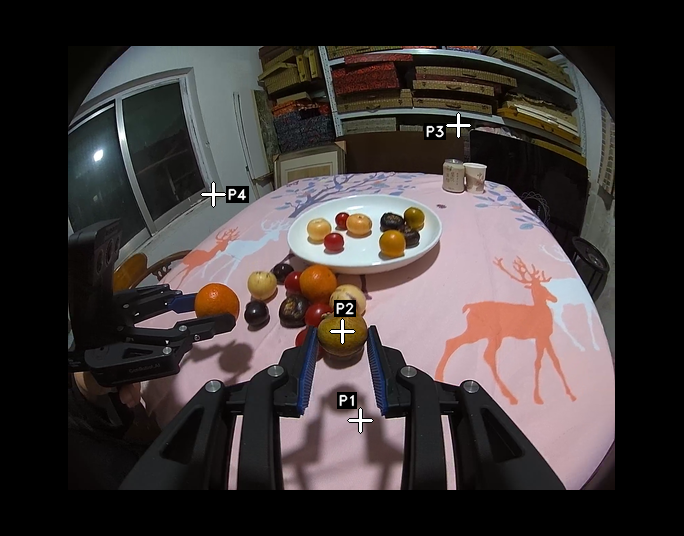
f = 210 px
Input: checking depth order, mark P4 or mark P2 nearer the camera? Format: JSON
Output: {"result": "mark P2"}
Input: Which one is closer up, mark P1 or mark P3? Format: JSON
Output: {"result": "mark P1"}
